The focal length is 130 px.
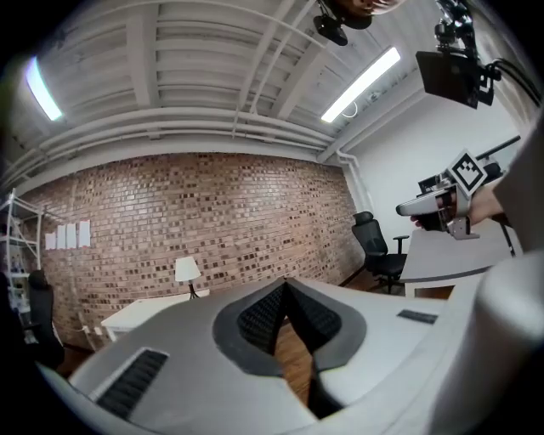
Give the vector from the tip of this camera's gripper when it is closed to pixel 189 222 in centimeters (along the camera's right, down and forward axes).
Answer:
(-90.6, 2.0, 103.4)

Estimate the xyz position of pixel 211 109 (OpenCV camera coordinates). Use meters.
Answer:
(-0.688, -1.095, 1.008)

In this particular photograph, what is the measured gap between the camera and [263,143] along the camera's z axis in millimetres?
1816

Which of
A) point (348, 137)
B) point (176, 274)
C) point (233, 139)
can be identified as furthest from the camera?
point (348, 137)

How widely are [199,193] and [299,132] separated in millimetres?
1681

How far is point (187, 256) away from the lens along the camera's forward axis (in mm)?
1064

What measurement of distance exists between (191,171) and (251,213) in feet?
2.817

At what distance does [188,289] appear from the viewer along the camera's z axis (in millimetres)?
981

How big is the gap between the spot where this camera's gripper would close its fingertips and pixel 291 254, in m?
1.543

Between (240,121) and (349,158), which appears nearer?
(240,121)

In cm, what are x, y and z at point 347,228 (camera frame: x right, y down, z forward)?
(129.6, 24.7, 222.0)

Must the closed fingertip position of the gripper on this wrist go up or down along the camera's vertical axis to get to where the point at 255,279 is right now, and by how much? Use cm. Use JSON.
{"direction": "down", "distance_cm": 65.8}

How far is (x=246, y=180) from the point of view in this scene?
1.552 metres

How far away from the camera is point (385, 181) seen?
190.4 cm

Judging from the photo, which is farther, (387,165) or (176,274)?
(387,165)

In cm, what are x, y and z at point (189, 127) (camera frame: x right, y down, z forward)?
(-103.0, -101.4, 113.9)

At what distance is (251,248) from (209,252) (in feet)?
1.446

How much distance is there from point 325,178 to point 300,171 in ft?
1.968

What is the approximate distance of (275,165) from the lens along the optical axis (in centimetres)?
182.5

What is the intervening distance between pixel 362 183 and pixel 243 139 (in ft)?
7.125

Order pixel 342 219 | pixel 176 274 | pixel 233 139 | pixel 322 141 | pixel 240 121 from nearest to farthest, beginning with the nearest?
pixel 176 274 < pixel 240 121 < pixel 233 139 < pixel 322 141 < pixel 342 219

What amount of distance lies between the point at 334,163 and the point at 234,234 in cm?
242.7

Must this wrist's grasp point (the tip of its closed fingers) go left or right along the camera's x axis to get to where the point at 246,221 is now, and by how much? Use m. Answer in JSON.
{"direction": "left", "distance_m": 0.367}

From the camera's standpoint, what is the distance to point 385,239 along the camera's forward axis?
2.010 m

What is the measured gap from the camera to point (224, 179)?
1.424 meters

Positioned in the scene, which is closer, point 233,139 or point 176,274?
point 176,274

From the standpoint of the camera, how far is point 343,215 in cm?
226.5
